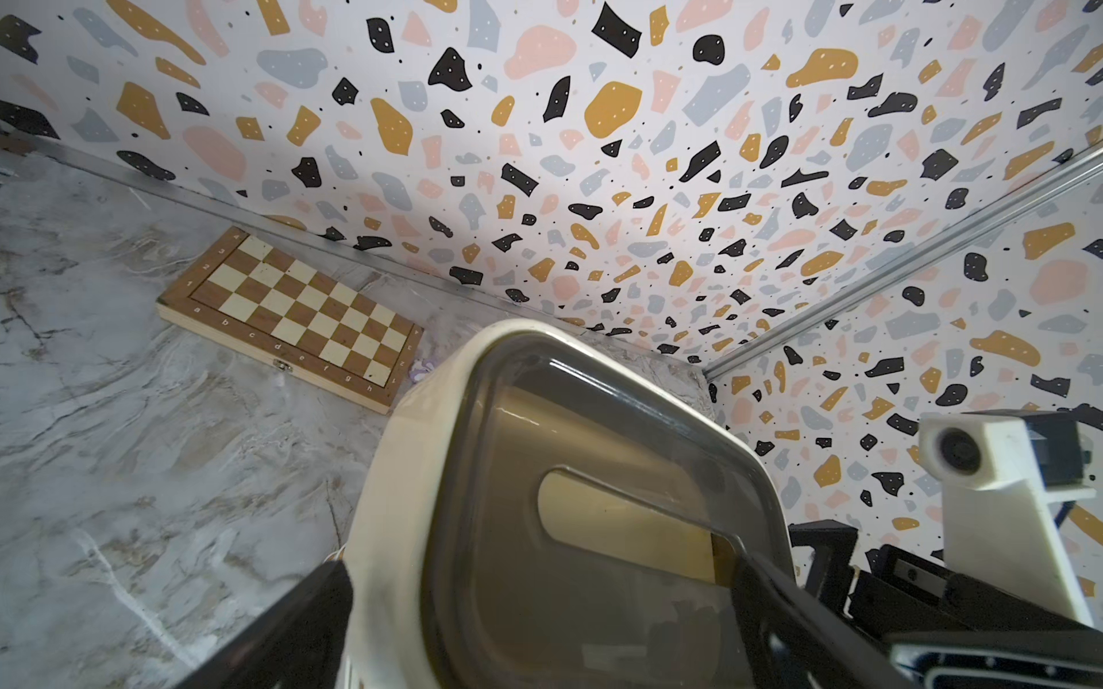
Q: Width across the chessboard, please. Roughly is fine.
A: roughly 12 cm
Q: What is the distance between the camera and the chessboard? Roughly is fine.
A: roughly 42 cm
